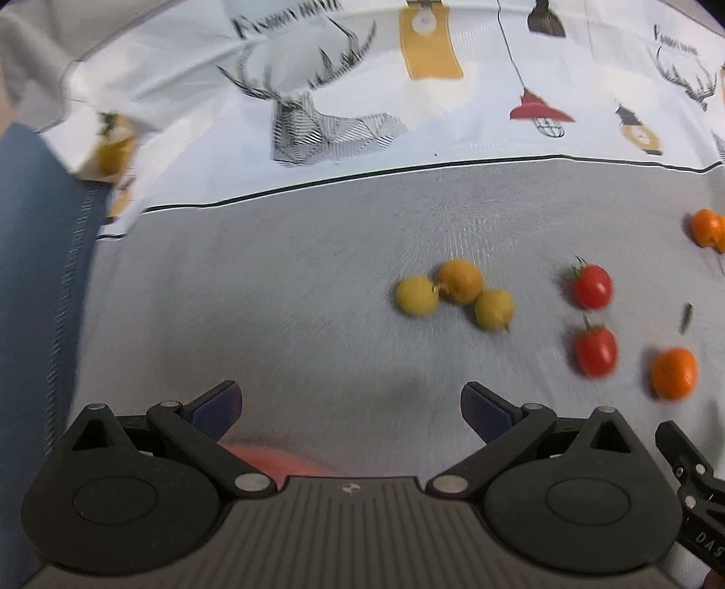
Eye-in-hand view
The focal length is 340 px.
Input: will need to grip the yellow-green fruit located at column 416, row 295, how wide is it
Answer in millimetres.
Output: 27 millimetres
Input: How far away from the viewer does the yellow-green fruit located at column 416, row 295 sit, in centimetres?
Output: 21.0 centimetres
